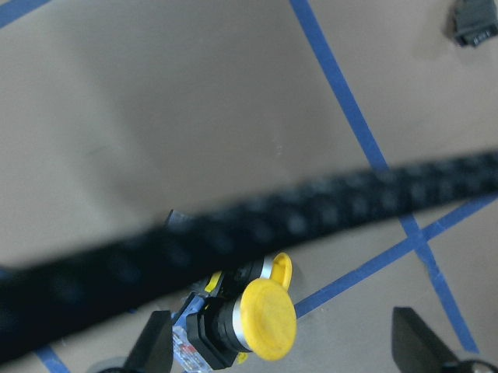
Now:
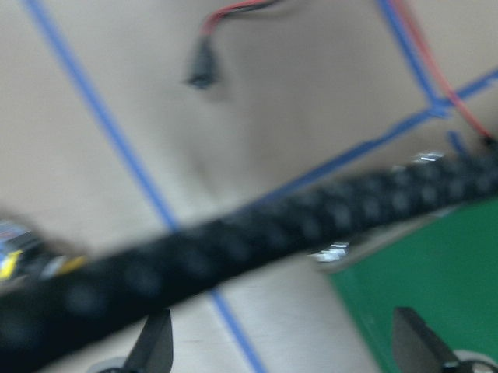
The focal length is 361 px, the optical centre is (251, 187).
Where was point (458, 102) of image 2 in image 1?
out of view
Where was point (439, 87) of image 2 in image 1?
out of view
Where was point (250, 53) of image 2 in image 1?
out of view
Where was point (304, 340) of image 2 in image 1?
out of view
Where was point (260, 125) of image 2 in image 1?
out of view
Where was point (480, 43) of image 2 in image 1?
out of view
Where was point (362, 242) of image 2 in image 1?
out of view
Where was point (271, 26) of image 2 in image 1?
out of view
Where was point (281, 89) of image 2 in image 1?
out of view
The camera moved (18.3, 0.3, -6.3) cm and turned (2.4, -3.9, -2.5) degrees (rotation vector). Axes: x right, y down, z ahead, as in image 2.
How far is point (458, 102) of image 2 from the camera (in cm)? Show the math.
In image 1: out of view, so can't triangulate
Estimated depth ≈ 29.5 cm
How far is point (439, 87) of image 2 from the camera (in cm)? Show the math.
In image 1: out of view, so can't triangulate
Estimated depth ≈ 29.3 cm
